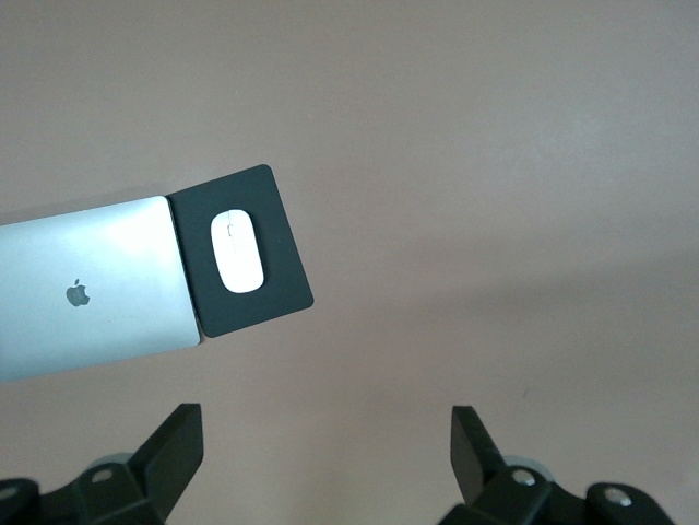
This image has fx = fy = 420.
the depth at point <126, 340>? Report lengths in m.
0.583
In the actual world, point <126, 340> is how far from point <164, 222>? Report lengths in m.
0.174
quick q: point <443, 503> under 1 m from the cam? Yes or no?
yes
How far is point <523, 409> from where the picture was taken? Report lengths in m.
0.627
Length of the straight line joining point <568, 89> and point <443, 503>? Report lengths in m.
0.628
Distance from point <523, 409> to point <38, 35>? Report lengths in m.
0.842
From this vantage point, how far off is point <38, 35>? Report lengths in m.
0.548
